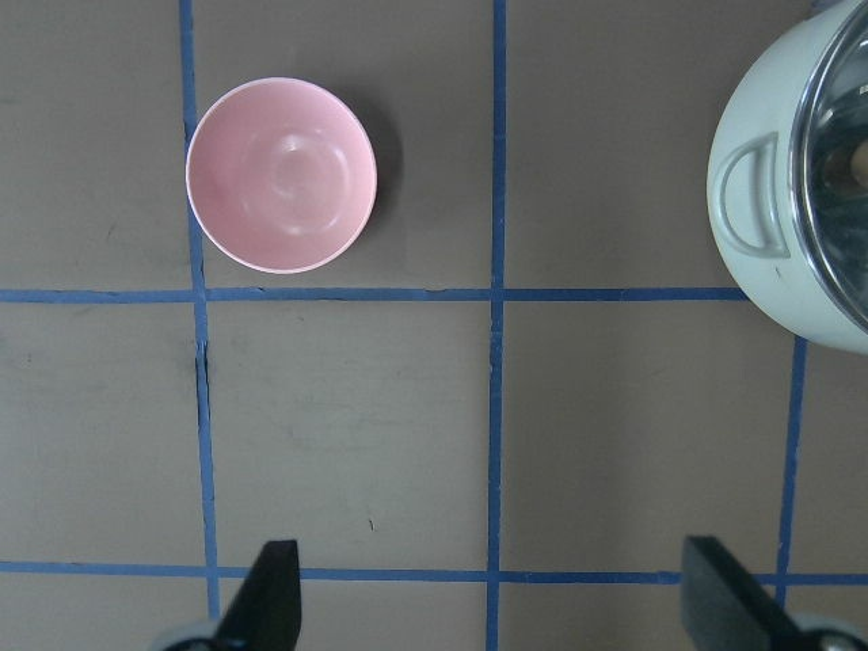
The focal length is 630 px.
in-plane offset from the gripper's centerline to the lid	Right: 20.2 cm, up: 15.2 cm
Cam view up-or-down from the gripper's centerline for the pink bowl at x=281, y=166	Up
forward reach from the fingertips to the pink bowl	33.9 cm
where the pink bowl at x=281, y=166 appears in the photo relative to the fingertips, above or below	Above
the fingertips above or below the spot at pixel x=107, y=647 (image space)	Above
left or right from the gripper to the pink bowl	Left
